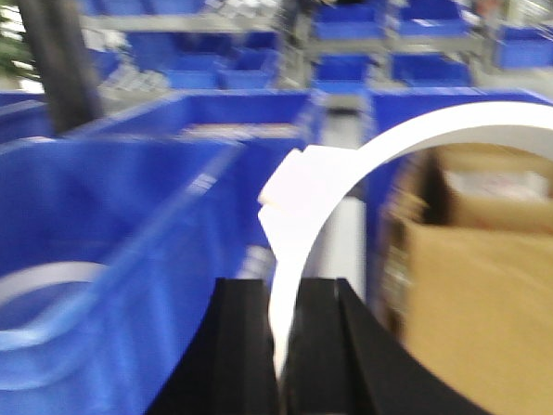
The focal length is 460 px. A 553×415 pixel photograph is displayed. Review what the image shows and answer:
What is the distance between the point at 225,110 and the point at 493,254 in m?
0.799

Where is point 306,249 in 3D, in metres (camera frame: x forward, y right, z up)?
(0.112, 0.007, -0.010)

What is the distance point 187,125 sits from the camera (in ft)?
3.333

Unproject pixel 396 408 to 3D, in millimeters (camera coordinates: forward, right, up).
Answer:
(69, 17, -29)

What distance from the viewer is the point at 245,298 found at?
102 mm

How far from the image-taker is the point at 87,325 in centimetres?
27.5

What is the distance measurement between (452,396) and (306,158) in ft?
0.256

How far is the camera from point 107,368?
30.0cm

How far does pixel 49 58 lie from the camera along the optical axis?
0.829 m

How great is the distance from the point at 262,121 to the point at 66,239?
1.596 ft

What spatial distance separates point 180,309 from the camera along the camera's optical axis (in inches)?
16.58

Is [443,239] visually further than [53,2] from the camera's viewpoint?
No

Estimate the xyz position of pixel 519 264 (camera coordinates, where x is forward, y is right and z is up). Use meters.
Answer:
(0.277, 0.144, -0.034)

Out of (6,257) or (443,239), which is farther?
(6,257)

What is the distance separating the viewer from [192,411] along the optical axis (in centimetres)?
7.4

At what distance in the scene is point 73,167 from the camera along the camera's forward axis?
630mm

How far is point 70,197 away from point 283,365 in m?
0.620

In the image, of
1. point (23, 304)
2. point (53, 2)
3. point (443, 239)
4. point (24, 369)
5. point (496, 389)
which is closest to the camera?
point (24, 369)

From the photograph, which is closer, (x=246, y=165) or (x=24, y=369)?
(x=24, y=369)

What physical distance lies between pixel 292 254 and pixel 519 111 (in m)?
0.060

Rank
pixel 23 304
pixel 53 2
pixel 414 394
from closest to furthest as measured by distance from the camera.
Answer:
pixel 414 394
pixel 23 304
pixel 53 2

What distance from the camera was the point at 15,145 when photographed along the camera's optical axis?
611 mm

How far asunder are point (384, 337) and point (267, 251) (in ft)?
1.915
